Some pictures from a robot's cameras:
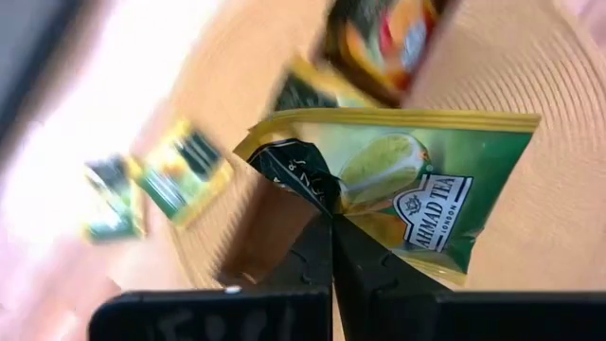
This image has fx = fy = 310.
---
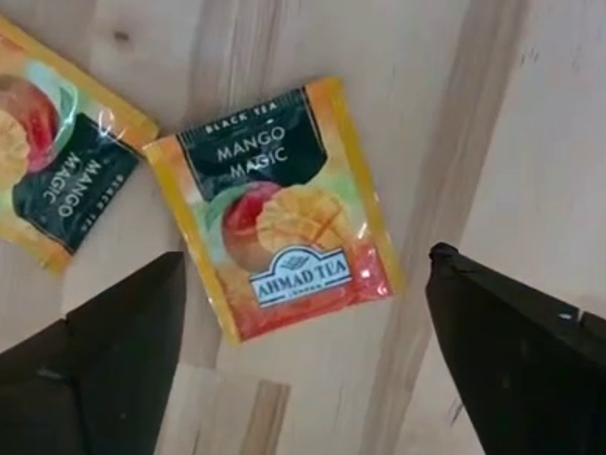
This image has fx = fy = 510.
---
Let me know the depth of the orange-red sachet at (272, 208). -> 166 mm
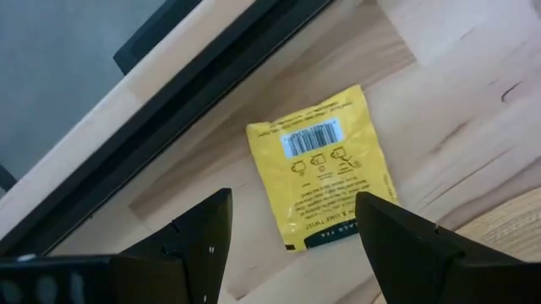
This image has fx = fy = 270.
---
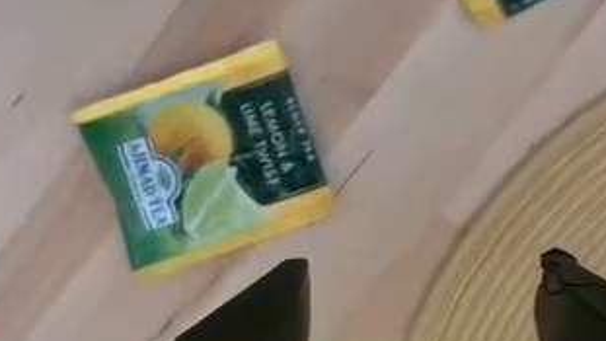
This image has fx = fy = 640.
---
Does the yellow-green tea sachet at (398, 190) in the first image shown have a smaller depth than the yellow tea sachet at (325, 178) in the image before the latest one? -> yep
